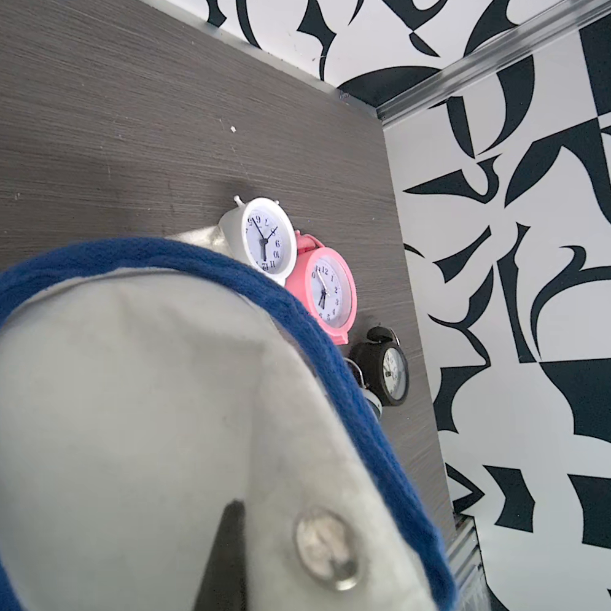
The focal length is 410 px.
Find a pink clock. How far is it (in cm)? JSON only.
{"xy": [319, 281], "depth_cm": 51.3}
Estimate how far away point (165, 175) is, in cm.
41.8
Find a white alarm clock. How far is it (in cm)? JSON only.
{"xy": [257, 227], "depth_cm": 44.4}
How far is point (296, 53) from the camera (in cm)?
61.2
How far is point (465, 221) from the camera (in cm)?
74.2
